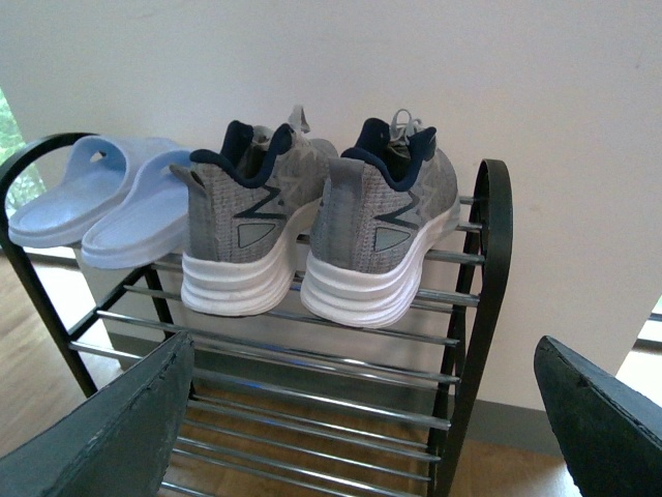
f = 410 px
**Question:** How much left-right adjustment before the fingers are lined up with the pale blue slides at (104, 202)? No need to be exact.
**Answer:** 9 inches to the left

**Question:** Do you know how far the fingertips are from the shoe rack at (486, 312)? No need to be exact.
**Answer:** Around 9 inches

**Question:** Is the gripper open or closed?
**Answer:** The gripper is open.

**Question:** find the forward offset of the pale blue slides at (104, 202) from the fingertips along the gripper's axis
No need to be exact.
**Answer:** Around 12 inches

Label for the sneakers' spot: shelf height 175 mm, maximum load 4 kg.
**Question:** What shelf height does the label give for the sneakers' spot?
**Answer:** The label gives a shelf height of 175 mm.

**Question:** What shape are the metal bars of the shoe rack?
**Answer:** Long, thin and straight

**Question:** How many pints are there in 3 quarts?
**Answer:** 6 pints

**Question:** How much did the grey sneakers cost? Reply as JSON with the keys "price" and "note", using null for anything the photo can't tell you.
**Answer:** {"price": null, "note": "The photo does not show what the sneakers cost."}

